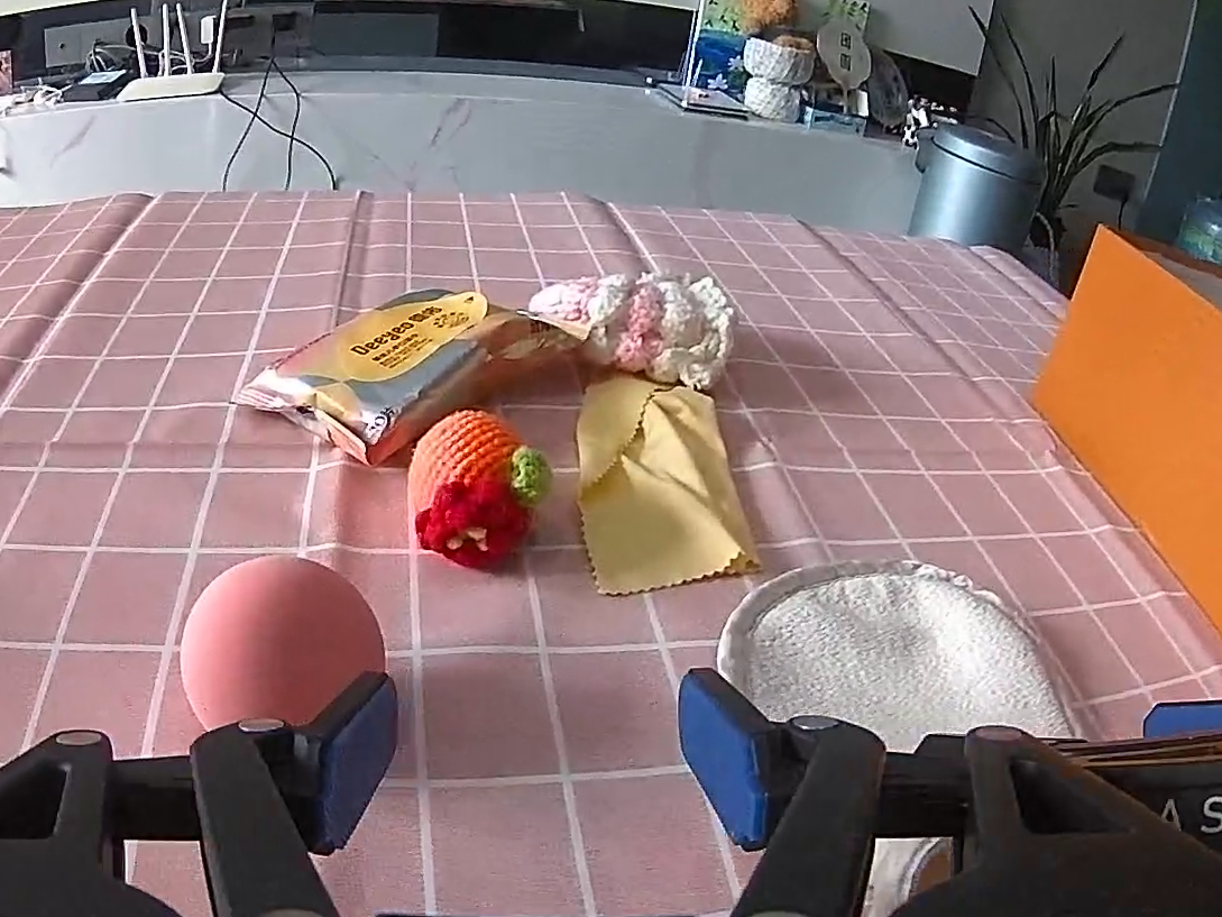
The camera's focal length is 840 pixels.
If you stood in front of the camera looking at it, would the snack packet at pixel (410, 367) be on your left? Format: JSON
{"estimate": "no"}
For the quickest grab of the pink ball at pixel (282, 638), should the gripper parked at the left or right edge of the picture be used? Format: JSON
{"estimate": "left"}
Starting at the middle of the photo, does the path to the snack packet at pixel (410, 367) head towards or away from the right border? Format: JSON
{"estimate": "away from"}
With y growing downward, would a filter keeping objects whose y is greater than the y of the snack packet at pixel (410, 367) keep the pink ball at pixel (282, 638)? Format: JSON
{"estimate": "yes"}
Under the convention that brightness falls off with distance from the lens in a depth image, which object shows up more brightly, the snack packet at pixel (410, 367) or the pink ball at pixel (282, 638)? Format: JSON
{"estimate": "the pink ball"}
